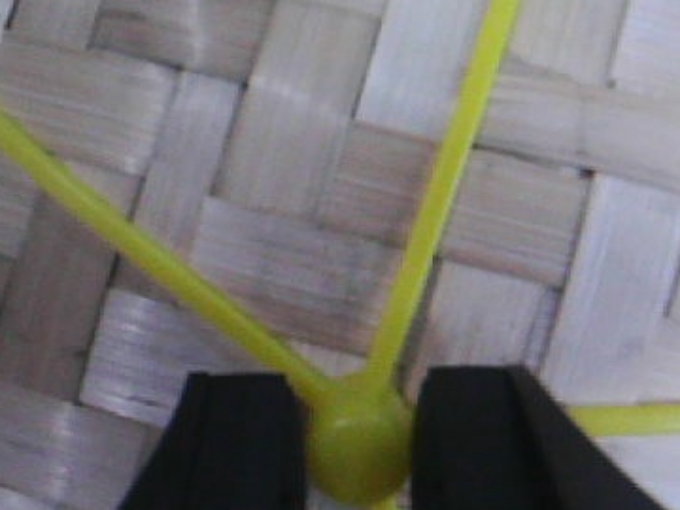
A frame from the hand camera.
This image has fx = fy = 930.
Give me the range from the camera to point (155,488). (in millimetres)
It's about 90 millimetres away.
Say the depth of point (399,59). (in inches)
Point (399,59) sits about 5.1 inches away.
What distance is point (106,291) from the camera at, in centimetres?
13.2 centimetres from the camera.
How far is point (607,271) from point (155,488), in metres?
Straight line: 0.073 metres.
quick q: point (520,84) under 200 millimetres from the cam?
Yes.
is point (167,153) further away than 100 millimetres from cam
Yes.
